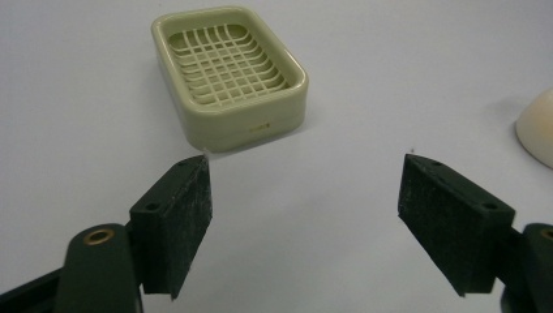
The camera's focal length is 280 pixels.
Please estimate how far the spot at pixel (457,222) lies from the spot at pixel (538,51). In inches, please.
14 inches.
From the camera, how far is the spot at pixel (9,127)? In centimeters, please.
19 centimeters.
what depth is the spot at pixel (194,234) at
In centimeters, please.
9 centimeters.
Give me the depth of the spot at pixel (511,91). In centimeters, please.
25 centimeters.
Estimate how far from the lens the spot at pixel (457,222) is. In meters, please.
0.07 meters.
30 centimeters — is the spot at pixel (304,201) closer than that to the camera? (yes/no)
Yes.
